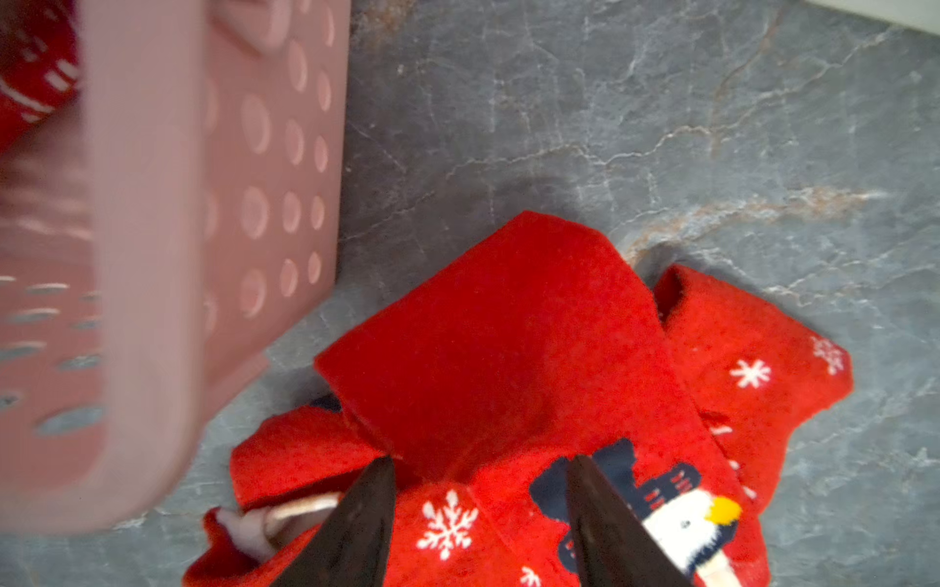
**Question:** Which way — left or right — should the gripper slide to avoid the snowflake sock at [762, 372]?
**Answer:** Left

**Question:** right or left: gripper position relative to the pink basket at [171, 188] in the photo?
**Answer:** Right

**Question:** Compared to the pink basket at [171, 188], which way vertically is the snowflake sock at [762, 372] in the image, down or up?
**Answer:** Down

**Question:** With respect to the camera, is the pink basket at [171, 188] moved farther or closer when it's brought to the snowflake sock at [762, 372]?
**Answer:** Farther

